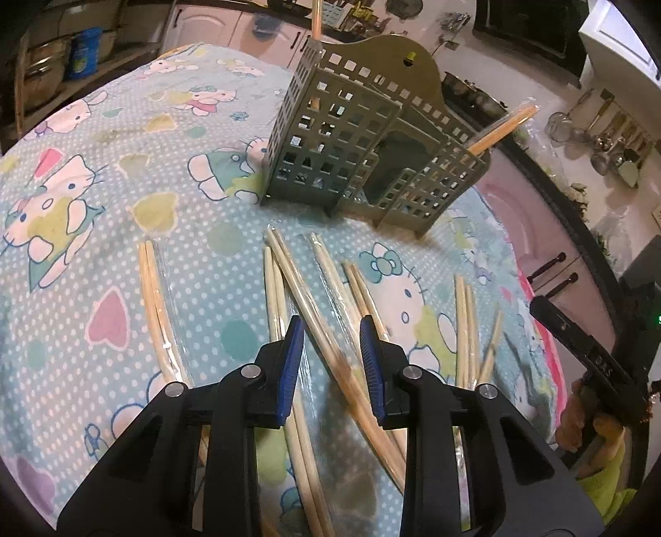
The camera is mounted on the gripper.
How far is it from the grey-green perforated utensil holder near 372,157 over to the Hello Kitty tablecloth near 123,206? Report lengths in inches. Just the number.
7.0
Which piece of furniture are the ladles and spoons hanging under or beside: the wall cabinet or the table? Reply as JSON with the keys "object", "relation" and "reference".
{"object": "ladles and spoons", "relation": "under", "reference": "wall cabinet"}
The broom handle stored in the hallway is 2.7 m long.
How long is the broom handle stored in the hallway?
The broom handle in the hallway is 2.7 m long.
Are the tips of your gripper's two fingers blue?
Yes, both fingertips are blue.
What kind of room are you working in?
A kitchen
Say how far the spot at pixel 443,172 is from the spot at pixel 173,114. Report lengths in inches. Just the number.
10.8
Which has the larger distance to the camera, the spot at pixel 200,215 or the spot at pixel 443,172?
spot at pixel 443,172
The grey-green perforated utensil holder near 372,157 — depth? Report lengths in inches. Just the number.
6.8
